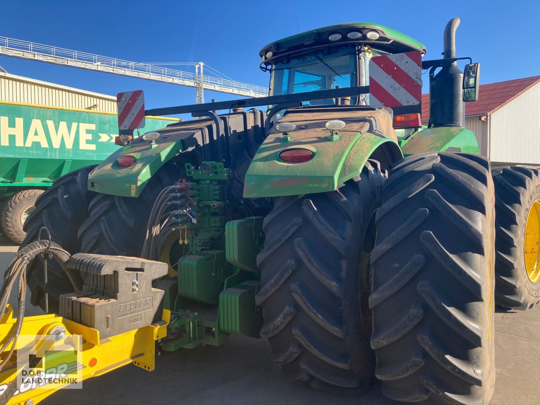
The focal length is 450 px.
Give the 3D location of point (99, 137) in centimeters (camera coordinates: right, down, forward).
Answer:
(-434, -166, 1144)

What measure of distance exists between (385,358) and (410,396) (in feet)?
0.71

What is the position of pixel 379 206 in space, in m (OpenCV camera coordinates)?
(0.68, 0.02, 2.78)

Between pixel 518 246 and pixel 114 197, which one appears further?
pixel 518 246

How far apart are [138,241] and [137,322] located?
1.04m

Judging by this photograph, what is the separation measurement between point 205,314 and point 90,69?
47.0 meters

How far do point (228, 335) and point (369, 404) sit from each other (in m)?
0.95

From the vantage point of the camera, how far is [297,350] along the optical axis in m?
2.44

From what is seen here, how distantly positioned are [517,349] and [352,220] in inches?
86.6

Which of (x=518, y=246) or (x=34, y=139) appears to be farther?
(x=34, y=139)

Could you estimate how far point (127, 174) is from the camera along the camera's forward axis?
305cm

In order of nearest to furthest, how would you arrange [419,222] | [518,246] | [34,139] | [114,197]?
[419,222] < [114,197] < [518,246] < [34,139]

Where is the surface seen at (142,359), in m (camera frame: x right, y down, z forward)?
(-0.67, 0.82, 2.35)

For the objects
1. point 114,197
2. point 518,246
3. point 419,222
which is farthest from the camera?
point 518,246

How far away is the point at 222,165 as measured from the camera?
3170 millimetres

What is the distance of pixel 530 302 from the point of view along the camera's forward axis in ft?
14.4

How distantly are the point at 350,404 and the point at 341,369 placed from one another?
35 cm

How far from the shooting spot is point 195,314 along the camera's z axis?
291 cm

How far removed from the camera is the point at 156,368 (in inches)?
125

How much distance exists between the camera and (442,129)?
4.49 metres

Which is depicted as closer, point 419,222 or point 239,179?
point 419,222

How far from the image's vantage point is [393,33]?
429cm

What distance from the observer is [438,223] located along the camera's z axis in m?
2.19
